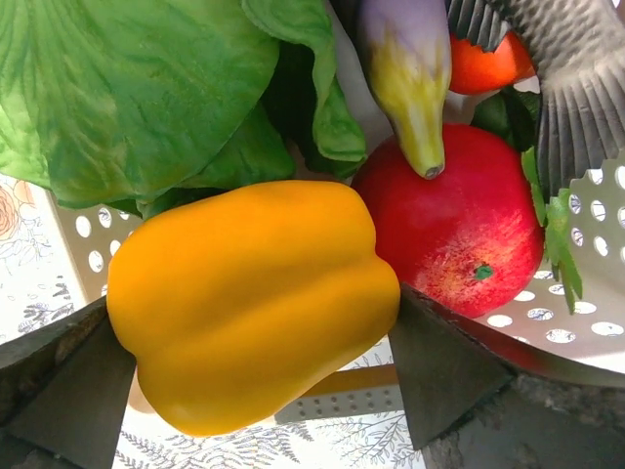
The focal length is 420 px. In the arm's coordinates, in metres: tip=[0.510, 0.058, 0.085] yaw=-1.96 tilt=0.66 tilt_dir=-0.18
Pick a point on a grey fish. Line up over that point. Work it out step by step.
Grey fish: at (605, 82)
Where the gripper would land: (264, 291)
Gap right in the picture ≈ 0.104 m
Gap up in the picture ≈ 0.068 m
Picture right, in the arm's axes = (cos(yaw), sin(yaw)) = (cos(-1.96), sin(-1.96)) = (-0.379, -0.925)
Picture up, in the arm's axes = (-sin(yaw), cos(yaw)) = (0.925, -0.379)
Move = gap right * picture right + gap up * picture up = 0.104 * (-0.379, -0.925) + 0.068 * (0.925, -0.379) = (0.023, -0.122) m
New position = tip + move = (0.510, 0.058) + (0.023, -0.122) = (0.533, -0.064) m
Length of the move = sqrt(0.023^2 + (-0.122)^2) = 0.124 m
Lined up before the move (within 0.02 m)? 0.124 >= 0.02, so no
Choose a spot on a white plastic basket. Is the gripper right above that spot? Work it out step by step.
White plastic basket: at (617, 336)
Where the gripper would land: (264, 291)
Gap right in the picture ≈ 0.118 m
Gap up in the picture ≈ -0.012 m
Picture right, in the arm's axes = (cos(yaw), sin(yaw)) = (cos(-1.96), sin(-1.96)) = (-0.379, -0.925)
Picture up, in the arm's axes = (-sin(yaw), cos(yaw)) = (0.925, -0.379)
Move = gap right * picture right + gap up * picture up = 0.118 * (-0.379, -0.925) + (-0.012) * (0.925, -0.379) = (-0.056, -0.105) m
New position = tip + move = (0.510, 0.058) + (-0.056, -0.105) = (0.454, -0.047) m
Length of the move = sqrt((-0.056)^2 + (-0.105)^2) = 0.119 m
Lined up (within 0.02 m)? 0.119 >= 0.02, so no
